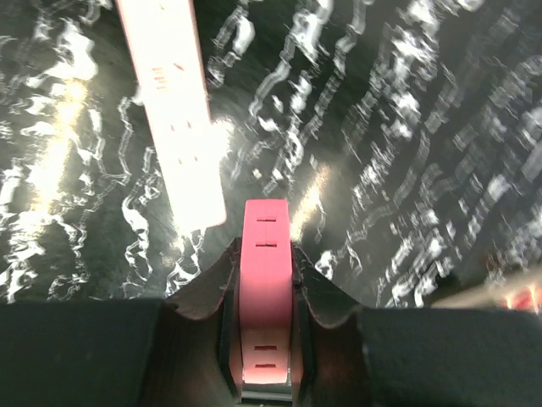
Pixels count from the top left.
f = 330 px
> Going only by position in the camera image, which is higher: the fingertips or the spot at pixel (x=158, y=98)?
the spot at pixel (x=158, y=98)
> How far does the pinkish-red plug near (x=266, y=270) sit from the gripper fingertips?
4.8 centimetres
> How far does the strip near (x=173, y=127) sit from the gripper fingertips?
14.7 centimetres
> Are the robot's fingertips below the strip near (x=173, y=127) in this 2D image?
yes
